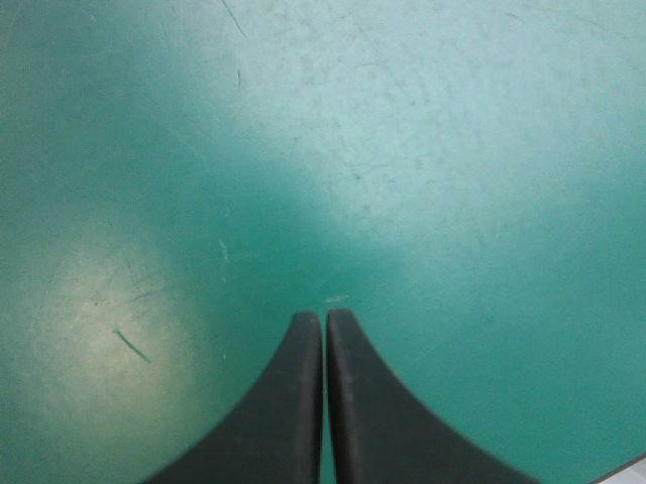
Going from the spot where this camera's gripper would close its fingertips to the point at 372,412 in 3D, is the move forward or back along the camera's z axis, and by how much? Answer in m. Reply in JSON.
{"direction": "back", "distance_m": 0.045}

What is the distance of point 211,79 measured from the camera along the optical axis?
7.95 inches

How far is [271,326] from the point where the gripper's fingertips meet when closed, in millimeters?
96

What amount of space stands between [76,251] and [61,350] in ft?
0.138

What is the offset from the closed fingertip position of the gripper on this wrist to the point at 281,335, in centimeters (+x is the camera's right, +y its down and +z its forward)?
(-1.8, 1.9, 9.3)

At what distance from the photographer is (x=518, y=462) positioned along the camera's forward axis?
0.731 feet

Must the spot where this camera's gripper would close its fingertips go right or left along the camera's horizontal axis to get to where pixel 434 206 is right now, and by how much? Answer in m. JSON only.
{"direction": "right", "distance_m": 0.047}

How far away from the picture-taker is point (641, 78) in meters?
0.210

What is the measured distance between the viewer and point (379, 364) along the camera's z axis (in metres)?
0.090

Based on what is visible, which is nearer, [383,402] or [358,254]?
[383,402]

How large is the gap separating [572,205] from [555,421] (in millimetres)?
96

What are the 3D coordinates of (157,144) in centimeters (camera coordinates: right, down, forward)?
(-6.5, -3.0, 20.3)

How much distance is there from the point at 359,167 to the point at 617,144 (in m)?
0.109

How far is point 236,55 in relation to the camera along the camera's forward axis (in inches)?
7.94

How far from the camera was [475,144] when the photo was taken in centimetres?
21.0

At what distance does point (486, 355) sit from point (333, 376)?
144 millimetres

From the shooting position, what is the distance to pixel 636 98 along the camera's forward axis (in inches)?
8.30

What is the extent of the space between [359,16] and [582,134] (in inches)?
4.14

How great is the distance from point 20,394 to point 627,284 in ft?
0.855

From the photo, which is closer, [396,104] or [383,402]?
[383,402]

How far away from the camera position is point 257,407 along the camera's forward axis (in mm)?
77

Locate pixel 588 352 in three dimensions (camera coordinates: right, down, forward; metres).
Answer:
(0.118, 0.059, 0.220)

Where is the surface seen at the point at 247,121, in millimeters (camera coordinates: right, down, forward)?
(-29, -39, 204)

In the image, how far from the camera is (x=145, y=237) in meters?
0.206

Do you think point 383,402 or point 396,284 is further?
point 396,284
